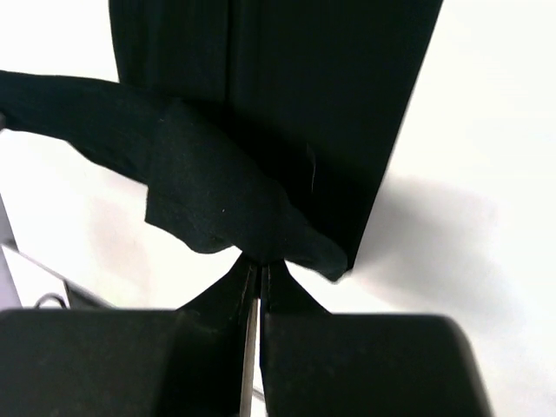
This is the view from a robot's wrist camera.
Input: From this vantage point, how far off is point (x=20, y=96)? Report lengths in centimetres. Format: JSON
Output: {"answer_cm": 20.4}
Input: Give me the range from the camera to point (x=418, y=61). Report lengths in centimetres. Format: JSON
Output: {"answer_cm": 19.8}
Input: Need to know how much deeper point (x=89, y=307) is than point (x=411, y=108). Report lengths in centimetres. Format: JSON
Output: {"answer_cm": 32.6}
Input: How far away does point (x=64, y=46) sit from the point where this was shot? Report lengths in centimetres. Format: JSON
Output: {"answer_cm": 35.0}
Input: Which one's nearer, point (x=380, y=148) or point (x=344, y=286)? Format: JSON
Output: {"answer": "point (x=380, y=148)"}
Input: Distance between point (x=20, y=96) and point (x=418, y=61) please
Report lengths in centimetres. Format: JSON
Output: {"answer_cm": 24.0}
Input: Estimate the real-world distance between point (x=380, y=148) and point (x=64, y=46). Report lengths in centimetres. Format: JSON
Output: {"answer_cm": 34.2}
